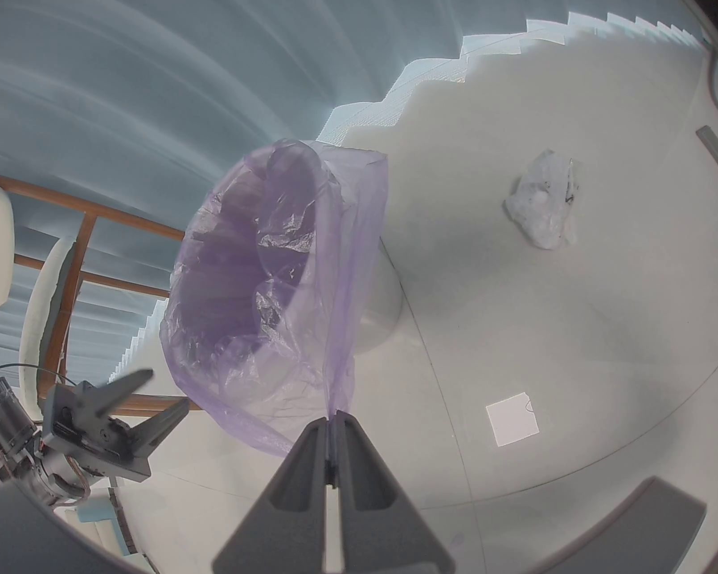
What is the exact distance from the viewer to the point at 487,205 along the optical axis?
0.320m

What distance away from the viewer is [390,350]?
33.5 centimetres

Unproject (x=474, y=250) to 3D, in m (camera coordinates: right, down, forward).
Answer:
(0.167, -0.053, 0.316)

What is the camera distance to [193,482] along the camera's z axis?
1.565ft

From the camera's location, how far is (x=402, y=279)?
0.358m

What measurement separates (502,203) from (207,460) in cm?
91.2

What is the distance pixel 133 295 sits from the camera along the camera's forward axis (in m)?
0.704

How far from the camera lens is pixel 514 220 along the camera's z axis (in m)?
0.295

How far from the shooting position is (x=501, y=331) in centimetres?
27.0

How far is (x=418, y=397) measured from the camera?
0.966 ft

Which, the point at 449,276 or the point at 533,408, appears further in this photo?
the point at 449,276

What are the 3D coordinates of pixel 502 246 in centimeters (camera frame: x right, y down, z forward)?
(20.3, -5.9, 29.7)

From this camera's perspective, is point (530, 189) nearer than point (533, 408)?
No

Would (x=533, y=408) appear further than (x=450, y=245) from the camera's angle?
No

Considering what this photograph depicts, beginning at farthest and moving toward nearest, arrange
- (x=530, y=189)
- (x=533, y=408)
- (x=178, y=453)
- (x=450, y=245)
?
(x=178, y=453)
(x=450, y=245)
(x=530, y=189)
(x=533, y=408)

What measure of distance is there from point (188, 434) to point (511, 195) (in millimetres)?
1013

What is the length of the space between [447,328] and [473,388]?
0.087 meters

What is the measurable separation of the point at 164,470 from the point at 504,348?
125.4 centimetres

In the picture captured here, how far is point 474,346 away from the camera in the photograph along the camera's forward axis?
281 millimetres

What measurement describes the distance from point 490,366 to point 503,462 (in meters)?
0.127

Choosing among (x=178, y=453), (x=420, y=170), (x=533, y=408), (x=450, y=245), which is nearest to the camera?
(x=533, y=408)

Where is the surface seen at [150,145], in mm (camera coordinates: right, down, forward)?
(-466, -340, 353)

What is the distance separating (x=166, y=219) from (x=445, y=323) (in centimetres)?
68.7
